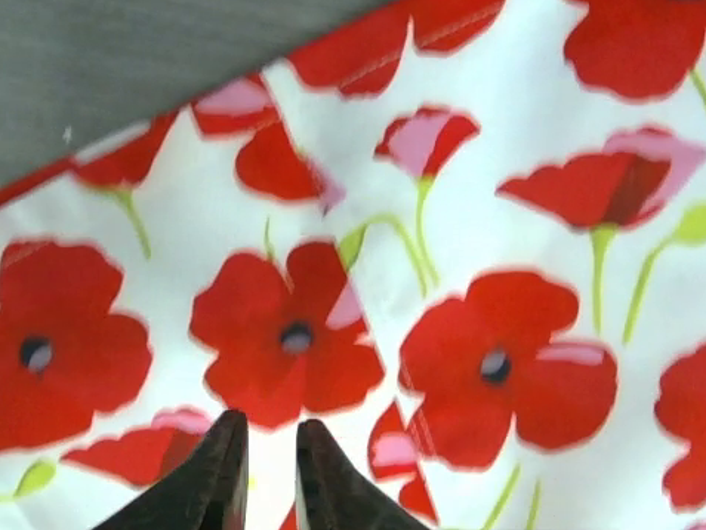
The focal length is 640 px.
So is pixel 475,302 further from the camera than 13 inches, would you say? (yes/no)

no

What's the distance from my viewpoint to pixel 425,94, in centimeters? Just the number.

17.2

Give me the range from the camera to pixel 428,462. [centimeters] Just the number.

21.4

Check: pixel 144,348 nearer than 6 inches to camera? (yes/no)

no

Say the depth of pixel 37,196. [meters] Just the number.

0.164

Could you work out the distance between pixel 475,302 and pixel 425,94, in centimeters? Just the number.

6.5

